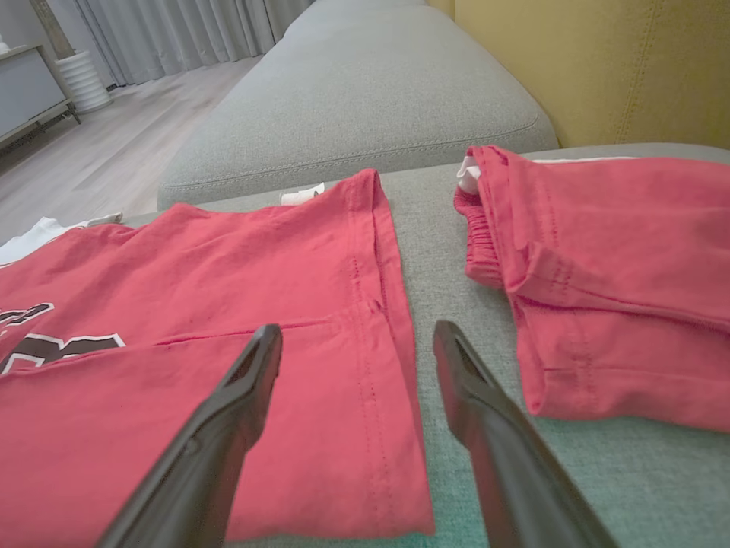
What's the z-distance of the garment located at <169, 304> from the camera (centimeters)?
The depth of the garment located at <169, 304> is 21 centimetres.

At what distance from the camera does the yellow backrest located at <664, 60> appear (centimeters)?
In camera coordinates, the yellow backrest located at <664, 60> has a depth of 36 centimetres.

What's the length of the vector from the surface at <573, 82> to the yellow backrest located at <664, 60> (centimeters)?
distance from the surface at <573, 82> to the yellow backrest located at <664, 60> is roughly 11 centimetres

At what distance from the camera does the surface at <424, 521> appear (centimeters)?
The estimated depth of the surface at <424, 521> from the camera is 11 centimetres.

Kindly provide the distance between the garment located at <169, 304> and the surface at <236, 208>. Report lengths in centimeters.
Measured point to point, the garment located at <169, 304> and the surface at <236, 208> are 14 centimetres apart.

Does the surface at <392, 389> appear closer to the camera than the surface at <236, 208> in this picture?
Yes.

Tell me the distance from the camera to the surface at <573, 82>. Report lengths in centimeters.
The distance between the camera and the surface at <573, 82> comes out to 46 centimetres.

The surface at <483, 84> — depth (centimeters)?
The depth of the surface at <483, 84> is 53 centimetres.

